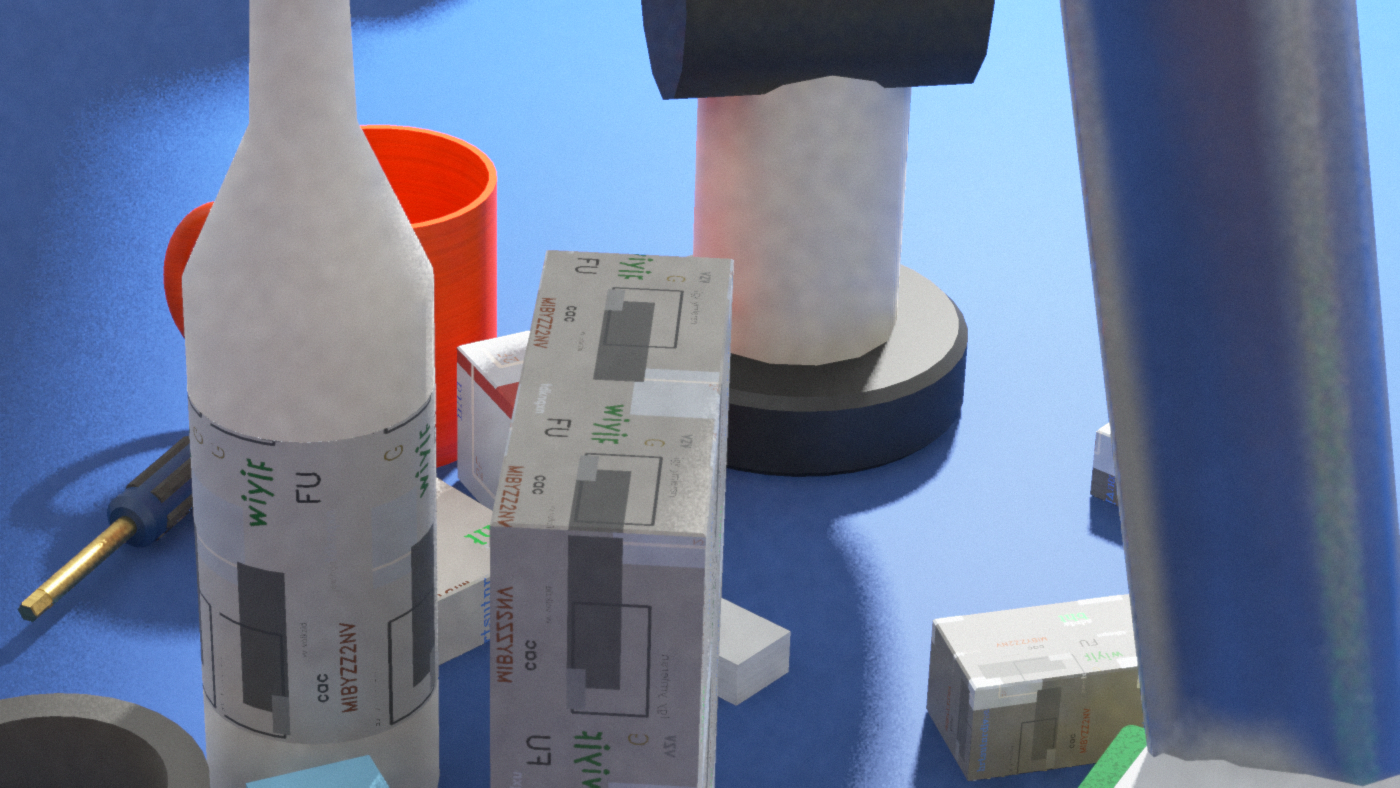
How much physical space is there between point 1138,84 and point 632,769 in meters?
0.251

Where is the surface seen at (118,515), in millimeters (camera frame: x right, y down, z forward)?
(-211, 44, 1248)

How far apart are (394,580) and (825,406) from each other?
275 millimetres

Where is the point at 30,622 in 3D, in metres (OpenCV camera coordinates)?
(-0.235, 0.080, 1.212)

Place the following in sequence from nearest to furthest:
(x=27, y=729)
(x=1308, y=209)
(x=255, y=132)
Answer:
(x=1308, y=209) → (x=255, y=132) → (x=27, y=729)

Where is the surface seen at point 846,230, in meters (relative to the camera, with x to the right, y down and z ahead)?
(0.055, -0.061, 1.295)

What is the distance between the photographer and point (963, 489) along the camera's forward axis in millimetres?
1310

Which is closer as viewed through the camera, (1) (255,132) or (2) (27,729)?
(1) (255,132)

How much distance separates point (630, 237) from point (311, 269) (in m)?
0.483

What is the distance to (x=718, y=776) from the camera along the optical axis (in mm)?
1144

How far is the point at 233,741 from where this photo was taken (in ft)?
3.595

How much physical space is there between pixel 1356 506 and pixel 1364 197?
3.05 inches

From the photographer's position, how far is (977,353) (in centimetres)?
140.4

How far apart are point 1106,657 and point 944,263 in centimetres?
36.0

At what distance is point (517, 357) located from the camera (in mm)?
1270

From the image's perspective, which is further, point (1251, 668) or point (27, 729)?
point (27, 729)

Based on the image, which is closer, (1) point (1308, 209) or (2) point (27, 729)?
(1) point (1308, 209)

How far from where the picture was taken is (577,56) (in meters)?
1.651

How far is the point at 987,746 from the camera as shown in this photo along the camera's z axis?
1.139 m

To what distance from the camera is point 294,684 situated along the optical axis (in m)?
1.074

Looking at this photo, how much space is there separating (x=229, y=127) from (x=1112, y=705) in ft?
1.957

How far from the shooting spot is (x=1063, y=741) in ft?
3.762

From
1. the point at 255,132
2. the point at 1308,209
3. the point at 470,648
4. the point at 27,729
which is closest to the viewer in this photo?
the point at 1308,209
